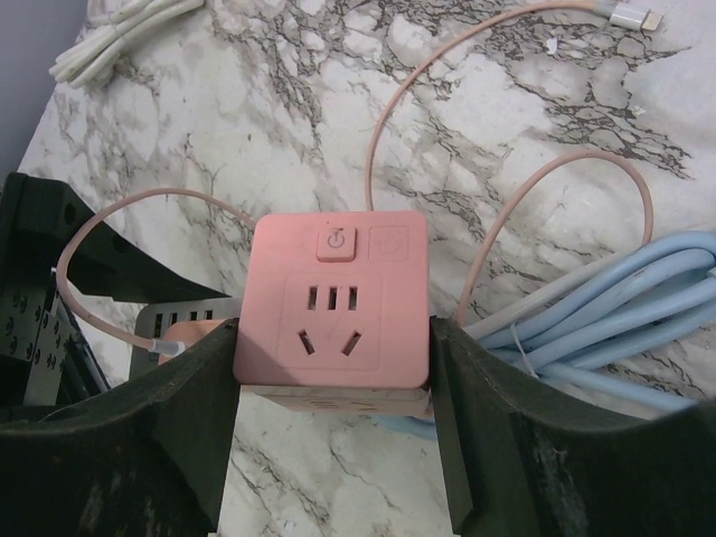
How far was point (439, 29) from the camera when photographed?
25.4 cm

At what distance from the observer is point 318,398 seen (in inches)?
5.91

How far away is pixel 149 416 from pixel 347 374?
0.060m

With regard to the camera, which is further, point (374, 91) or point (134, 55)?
point (134, 55)

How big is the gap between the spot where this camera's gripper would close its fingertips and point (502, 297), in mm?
107

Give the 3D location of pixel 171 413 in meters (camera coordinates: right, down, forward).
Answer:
(-0.037, 0.028, 0.085)

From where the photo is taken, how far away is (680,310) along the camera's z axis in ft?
0.539

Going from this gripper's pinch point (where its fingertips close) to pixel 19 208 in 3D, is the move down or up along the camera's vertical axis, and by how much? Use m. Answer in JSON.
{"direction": "up", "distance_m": 0.041}

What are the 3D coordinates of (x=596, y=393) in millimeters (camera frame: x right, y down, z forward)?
(105, 54, 194)

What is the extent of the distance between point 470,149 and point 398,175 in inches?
1.72

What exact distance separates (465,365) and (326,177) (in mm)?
206

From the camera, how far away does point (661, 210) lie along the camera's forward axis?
0.191 metres

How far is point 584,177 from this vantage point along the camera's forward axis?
0.208 meters

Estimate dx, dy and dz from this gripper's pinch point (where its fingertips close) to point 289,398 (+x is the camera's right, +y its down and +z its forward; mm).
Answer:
(-19, 25, 4)

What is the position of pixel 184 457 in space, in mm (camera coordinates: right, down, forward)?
(-37, 39, 92)

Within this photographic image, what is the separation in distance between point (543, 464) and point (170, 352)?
15.0cm

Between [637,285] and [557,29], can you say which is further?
[557,29]

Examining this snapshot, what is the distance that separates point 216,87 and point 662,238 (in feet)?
1.061

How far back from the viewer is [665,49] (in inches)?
7.71

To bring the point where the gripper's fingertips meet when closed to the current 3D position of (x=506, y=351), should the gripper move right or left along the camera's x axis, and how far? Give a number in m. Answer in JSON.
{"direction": "right", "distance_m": 0.072}

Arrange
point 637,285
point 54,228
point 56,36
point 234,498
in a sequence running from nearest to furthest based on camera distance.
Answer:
point 54,228, point 637,285, point 234,498, point 56,36

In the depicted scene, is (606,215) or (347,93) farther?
(347,93)

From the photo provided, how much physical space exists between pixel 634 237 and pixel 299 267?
15.4 centimetres

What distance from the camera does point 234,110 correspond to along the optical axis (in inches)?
13.22

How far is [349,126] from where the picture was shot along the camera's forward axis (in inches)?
11.02

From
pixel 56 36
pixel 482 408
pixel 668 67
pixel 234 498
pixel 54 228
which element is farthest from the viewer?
pixel 56 36

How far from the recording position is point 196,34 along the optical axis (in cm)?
36.8
